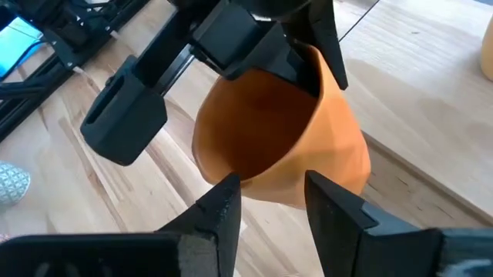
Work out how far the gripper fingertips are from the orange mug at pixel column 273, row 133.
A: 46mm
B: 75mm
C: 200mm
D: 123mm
B
